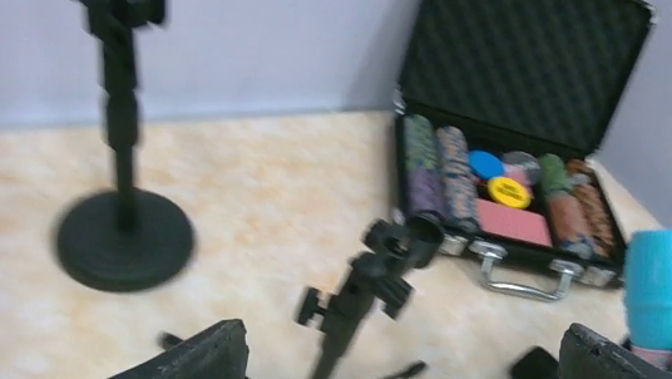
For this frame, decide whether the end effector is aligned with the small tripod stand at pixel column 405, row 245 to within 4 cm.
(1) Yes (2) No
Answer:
(2)
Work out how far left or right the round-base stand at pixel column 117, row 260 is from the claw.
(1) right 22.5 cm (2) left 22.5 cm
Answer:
(2)
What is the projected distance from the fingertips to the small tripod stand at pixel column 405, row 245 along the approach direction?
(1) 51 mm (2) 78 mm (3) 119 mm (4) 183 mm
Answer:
(3)
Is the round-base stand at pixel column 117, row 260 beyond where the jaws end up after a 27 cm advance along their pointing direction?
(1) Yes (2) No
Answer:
(2)
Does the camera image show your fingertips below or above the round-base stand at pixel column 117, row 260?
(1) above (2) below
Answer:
(2)
